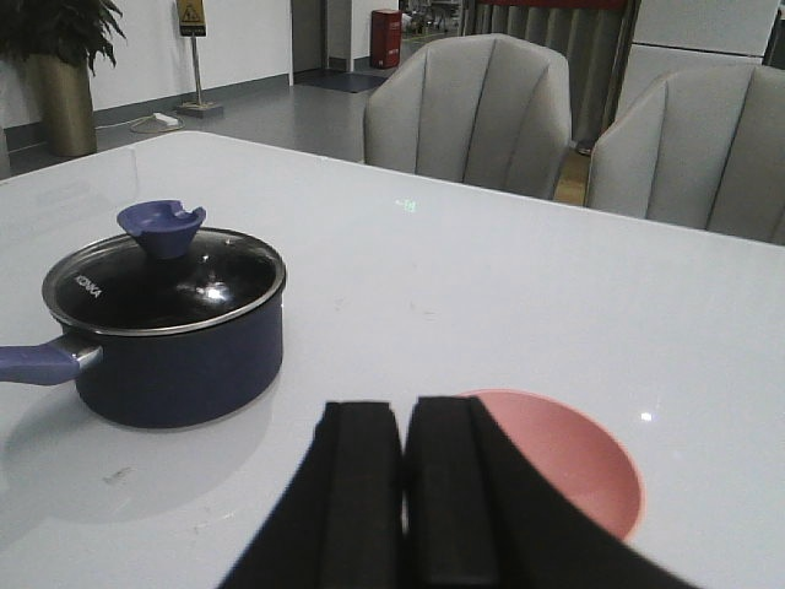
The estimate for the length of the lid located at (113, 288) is 16.8 centimetres.
